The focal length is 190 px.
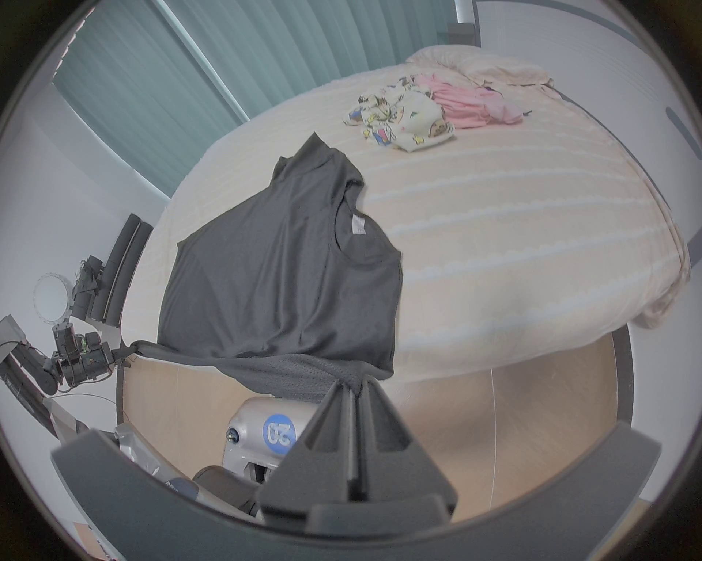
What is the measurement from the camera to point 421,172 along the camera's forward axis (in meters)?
0.29

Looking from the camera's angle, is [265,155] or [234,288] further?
[265,155]

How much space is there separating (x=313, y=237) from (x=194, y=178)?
1103mm

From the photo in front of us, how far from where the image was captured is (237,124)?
119.3 cm

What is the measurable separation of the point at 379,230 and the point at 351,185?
116mm

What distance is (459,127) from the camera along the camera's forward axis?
1.031 feet

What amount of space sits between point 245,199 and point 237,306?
0.31 metres

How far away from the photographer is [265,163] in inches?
19.70

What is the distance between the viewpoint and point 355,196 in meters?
0.30

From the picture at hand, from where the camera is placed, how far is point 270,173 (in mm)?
455

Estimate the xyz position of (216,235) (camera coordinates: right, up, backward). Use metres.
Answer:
(-0.338, 0.114, -0.410)

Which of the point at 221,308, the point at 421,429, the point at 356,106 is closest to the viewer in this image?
the point at 221,308

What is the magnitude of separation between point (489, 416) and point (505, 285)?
52.7cm

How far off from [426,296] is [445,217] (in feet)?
0.40

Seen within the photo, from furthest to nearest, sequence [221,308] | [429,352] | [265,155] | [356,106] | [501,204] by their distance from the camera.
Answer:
[265,155]
[356,106]
[221,308]
[501,204]
[429,352]

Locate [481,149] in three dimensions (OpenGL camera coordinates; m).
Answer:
(0.256, 0.256, -0.278)

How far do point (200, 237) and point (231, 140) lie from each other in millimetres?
882

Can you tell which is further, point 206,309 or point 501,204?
point 206,309

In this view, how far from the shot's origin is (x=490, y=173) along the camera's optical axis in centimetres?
25.3

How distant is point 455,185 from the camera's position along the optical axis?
264 millimetres

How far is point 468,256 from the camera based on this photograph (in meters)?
0.22

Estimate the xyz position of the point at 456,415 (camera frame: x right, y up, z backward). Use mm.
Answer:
(323, -413, -460)

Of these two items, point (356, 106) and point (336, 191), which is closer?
point (336, 191)
